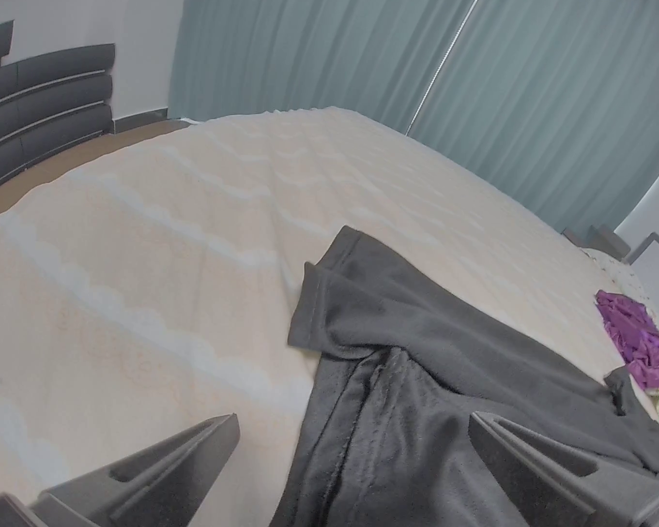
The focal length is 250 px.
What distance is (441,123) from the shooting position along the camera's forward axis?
1.270m

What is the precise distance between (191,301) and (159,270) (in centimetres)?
3.2

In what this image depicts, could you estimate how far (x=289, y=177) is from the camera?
0.286 m

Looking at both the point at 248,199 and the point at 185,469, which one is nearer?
the point at 185,469

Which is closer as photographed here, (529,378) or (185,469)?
(185,469)

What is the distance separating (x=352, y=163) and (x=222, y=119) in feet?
0.727

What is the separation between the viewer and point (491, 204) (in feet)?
2.082

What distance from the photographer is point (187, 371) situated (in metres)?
0.100

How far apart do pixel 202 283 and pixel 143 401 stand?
0.073m

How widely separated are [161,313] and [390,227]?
227 mm

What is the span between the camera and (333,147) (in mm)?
444

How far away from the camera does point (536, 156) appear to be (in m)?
1.193

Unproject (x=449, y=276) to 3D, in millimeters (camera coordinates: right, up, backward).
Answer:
(120, -11, -236)

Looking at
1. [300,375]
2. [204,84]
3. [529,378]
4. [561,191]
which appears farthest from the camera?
[204,84]

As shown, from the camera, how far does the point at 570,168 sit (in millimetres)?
1146

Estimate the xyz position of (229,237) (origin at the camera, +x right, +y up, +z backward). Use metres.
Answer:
(-0.072, 0.019, -0.178)

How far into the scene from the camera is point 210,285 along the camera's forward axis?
141mm

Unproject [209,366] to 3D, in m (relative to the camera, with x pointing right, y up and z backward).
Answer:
(-0.057, -0.046, -0.106)

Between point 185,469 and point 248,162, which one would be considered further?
point 248,162

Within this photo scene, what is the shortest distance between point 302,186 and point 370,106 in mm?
1380

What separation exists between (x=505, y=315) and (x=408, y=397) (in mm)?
182

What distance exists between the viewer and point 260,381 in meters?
0.108

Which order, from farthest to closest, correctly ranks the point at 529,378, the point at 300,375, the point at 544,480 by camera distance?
the point at 529,378 > the point at 300,375 > the point at 544,480
